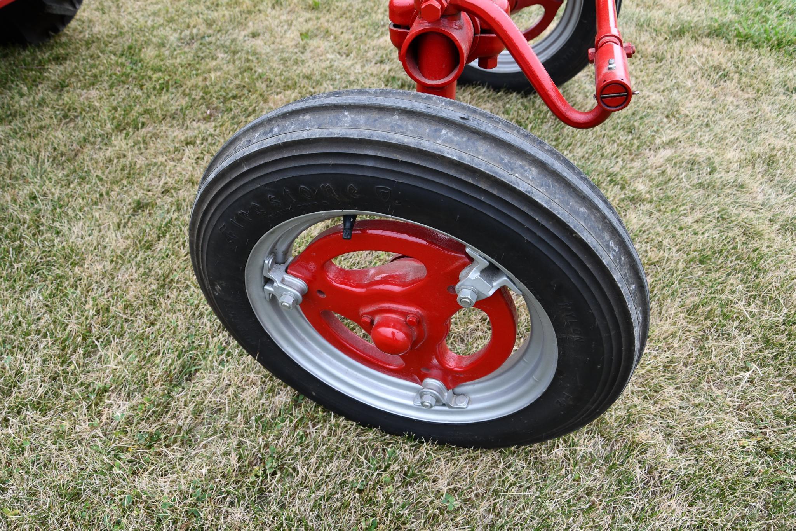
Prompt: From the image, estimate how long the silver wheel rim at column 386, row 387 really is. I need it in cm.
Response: 43.9 cm

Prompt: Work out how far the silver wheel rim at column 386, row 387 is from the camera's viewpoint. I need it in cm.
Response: 96.5 cm

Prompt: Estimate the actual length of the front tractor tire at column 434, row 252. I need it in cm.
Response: 54.8 cm

